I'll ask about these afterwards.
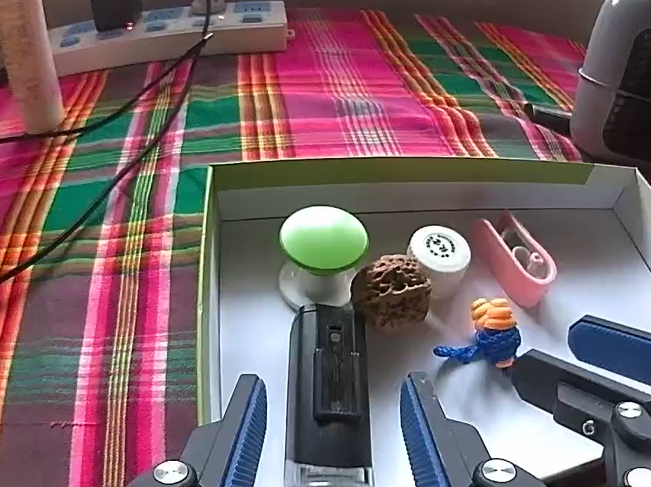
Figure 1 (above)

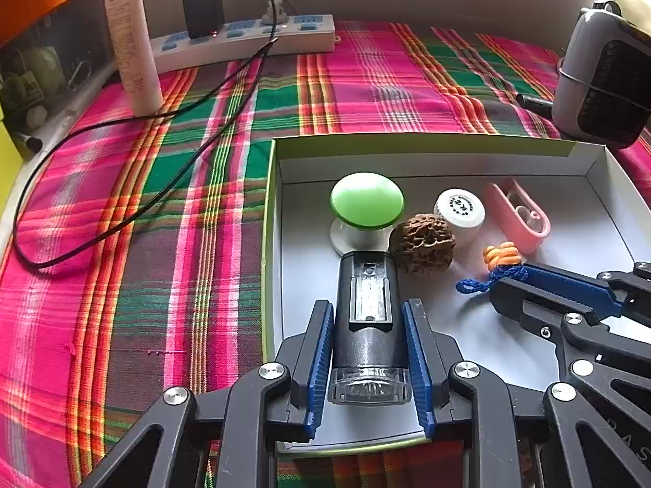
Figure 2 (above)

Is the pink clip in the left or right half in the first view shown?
right
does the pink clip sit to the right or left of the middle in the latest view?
right
